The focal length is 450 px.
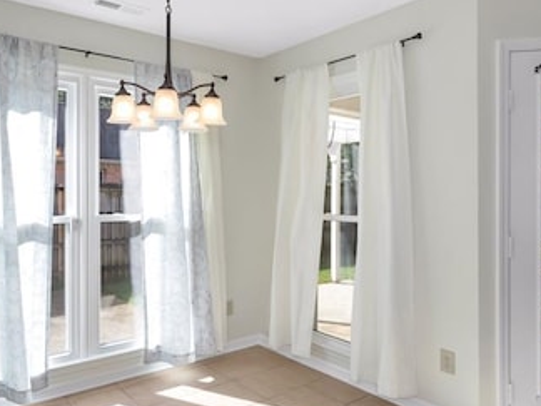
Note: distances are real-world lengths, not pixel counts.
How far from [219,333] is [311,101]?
2006 millimetres

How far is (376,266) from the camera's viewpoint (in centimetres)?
314

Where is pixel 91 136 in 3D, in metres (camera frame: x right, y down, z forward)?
(-1.31, -0.49, 3.08)

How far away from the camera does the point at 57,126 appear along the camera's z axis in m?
2.91

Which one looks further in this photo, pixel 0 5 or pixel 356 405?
pixel 356 405

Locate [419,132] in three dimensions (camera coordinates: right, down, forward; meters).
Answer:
(0.94, -0.46, 3.01)

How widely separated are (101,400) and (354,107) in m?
2.81

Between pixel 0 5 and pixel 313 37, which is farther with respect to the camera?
pixel 313 37

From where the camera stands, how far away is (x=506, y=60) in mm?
2701

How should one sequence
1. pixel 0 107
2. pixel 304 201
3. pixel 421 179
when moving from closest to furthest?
pixel 0 107 < pixel 421 179 < pixel 304 201

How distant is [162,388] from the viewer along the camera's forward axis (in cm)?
317

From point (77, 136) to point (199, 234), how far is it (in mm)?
1183

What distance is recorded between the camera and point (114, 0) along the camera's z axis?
274 cm

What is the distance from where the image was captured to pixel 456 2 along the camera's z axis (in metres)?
2.78

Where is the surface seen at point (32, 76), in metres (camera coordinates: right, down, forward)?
(-1.53, -0.81, 2.66)

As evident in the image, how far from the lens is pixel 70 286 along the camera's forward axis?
306 cm

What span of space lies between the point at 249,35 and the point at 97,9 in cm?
119

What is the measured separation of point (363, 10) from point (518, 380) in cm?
247

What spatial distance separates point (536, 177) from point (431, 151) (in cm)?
57

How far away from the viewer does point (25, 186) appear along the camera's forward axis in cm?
268

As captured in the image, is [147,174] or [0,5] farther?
[147,174]

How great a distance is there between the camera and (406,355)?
3.01 meters

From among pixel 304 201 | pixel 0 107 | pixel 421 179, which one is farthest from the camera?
pixel 304 201
